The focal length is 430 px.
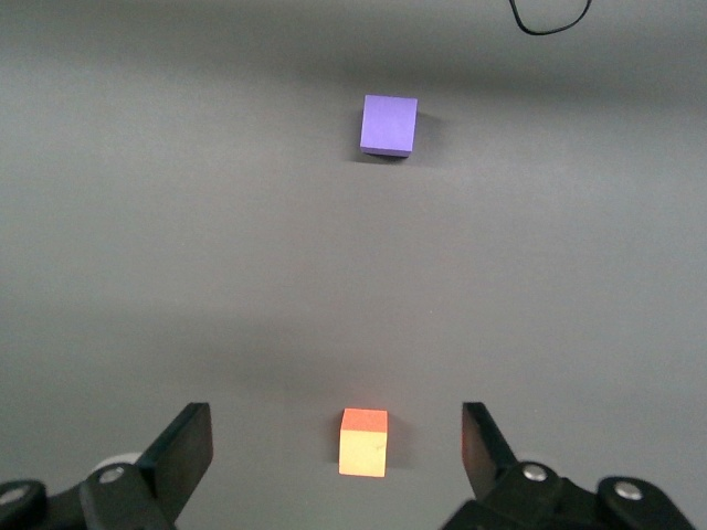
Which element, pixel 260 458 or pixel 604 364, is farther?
pixel 260 458

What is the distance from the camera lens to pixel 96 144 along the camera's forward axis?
581 mm

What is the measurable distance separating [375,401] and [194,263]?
31.7cm

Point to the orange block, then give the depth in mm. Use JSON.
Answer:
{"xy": [363, 443], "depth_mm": 547}

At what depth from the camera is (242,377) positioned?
2.002ft

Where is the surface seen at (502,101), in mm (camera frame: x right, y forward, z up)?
(185, 541, 211)

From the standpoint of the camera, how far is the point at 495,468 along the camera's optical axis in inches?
4.41

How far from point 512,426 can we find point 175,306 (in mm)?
503

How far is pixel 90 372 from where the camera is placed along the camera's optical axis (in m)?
0.625

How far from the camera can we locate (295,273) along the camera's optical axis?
1.922ft

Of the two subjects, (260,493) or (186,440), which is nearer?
(186,440)

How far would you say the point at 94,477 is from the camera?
106 millimetres

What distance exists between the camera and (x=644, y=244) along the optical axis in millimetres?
551

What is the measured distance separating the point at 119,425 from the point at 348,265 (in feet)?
1.382

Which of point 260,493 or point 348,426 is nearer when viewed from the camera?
point 348,426

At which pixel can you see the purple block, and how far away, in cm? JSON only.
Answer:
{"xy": [389, 124], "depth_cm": 49.6}

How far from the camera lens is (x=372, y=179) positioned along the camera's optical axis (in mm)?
563

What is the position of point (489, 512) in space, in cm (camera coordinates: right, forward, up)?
(2.7, 8.6, -5.0)

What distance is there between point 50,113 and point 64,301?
0.865 ft
